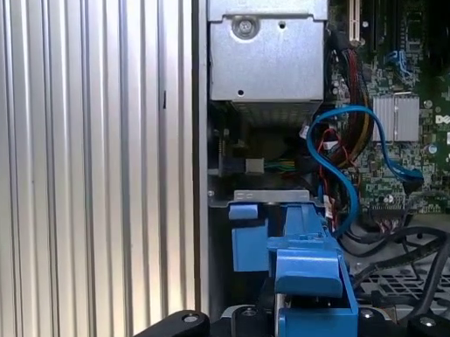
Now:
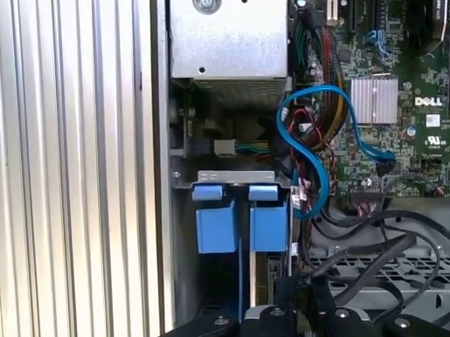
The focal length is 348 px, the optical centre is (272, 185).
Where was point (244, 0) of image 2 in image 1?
[282, 26]
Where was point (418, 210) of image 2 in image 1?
[440, 227]
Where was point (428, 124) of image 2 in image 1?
[449, 141]
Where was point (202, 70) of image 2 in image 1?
[240, 92]
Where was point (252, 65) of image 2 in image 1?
[290, 87]
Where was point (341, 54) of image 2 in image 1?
[364, 74]
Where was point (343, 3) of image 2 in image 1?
[365, 24]
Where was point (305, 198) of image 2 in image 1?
[330, 216]
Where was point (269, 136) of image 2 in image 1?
[293, 154]
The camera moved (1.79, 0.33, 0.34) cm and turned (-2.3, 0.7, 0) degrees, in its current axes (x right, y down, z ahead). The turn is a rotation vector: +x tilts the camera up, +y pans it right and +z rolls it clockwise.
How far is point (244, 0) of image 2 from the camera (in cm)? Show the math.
In image 1: (282, 26)
Lens distortion: small
Corrected for the turn = (282, 26) rotated by (2.3, -0.7, 0) degrees = (278, 9)
Shift in x = 278 - 244 = 34 px
Pixels from centre = 278 - 272 = 6 px
Depth = (focal length · move right - pixels from centre · move ahead) / shift = (348 · 1.79 - 6 · 0.34) / 34 = (622.92 - 2.04) / 34 = 620.88 / 34 = 18.3 cm
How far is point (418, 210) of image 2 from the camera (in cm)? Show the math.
In image 1: (440, 227)
Lens distortion: small
Corrected for the turn = (440, 227) rotated by (2.3, -0.7, 0) degrees = (434, 213)
Shift in x = 434 - 418 = 16 px
Pixels from centre = 434 - 272 = 162 px
Depth = (focal length · move right - pixels from centre · move ahead) / shift = (348 · 1.79 - 162 · 0.34) / 16 = (622.92 - 55.08) / 16 = 567.84 / 16 = 35.5 cm
